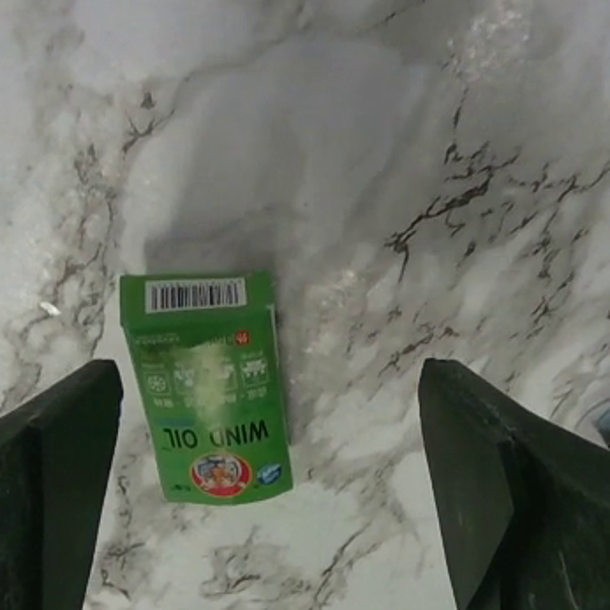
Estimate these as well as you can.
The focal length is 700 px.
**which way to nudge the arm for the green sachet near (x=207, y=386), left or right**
left

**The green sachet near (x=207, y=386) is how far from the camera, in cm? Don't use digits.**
sixteen centimetres

